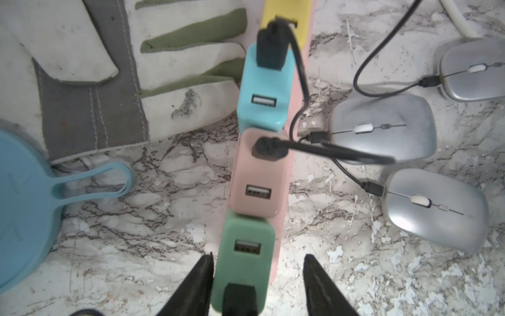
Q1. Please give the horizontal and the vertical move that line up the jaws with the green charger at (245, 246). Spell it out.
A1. Left: four millimetres and up: seventeen millimetres

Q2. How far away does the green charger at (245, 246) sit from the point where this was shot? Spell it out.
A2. Eighty-three millimetres

